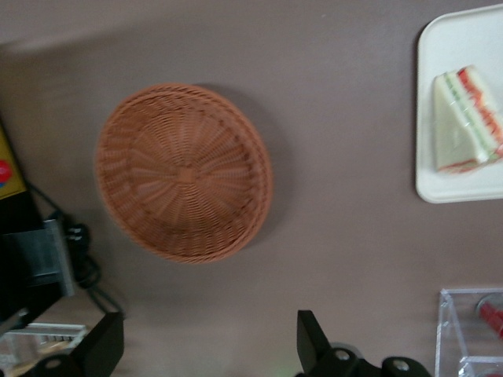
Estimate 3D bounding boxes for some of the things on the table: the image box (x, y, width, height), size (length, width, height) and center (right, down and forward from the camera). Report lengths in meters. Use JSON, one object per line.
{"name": "brown wicker basket", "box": [96, 84, 177, 179], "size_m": [0.284, 0.279, 0.058], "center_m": [-0.106, -0.019, 0.507]}

